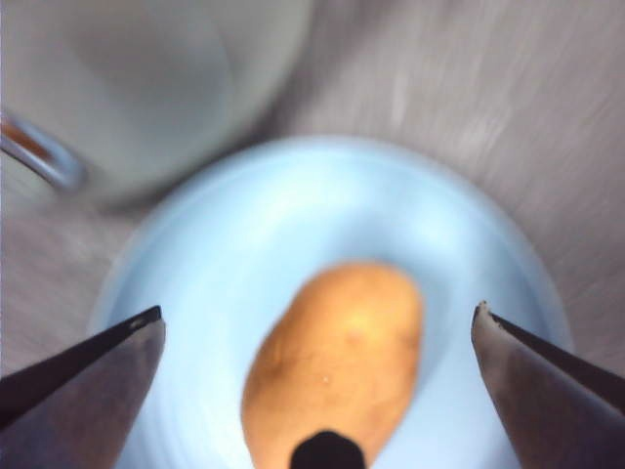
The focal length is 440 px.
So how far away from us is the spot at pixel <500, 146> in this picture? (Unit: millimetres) 226
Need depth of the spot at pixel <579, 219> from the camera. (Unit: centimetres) 21.3
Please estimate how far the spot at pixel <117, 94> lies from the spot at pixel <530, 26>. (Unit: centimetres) 21.4
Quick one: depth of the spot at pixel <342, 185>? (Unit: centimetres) 21.6
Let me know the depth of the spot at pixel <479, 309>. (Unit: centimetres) 11.7
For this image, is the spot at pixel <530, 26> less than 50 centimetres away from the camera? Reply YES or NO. YES
